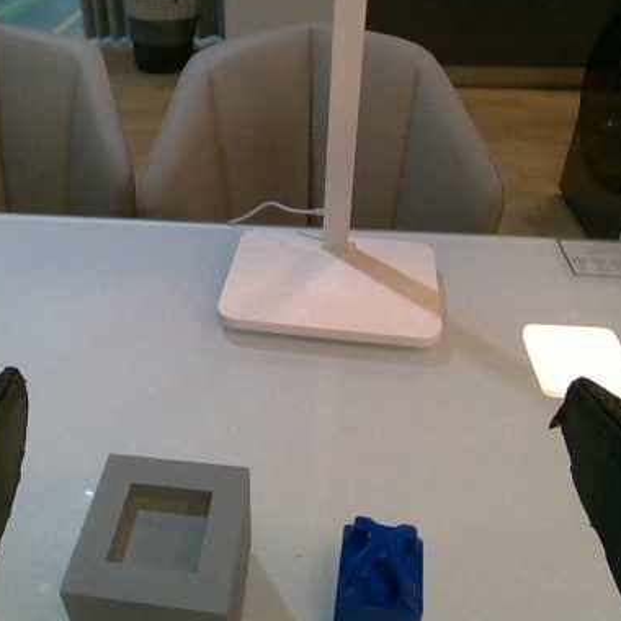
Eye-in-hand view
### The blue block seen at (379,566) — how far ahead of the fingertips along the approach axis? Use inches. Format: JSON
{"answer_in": 5.5}

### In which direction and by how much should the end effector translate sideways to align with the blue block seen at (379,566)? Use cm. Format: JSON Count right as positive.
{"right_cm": 6.6}

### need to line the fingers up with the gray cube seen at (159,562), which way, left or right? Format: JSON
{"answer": "left"}

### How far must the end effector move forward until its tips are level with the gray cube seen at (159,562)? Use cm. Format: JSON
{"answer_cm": 14.8}

